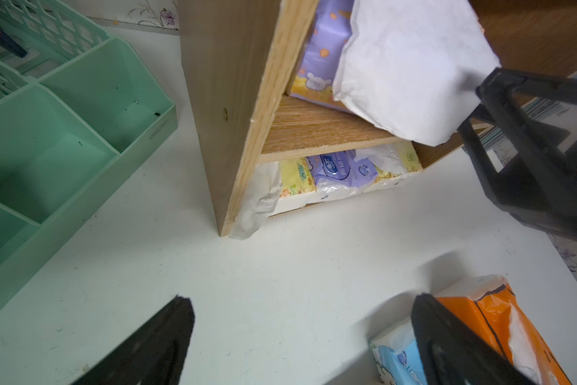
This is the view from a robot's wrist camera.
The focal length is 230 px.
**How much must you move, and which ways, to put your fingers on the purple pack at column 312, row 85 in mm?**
5 mm to the right, 67 mm up, 104 mm forward.

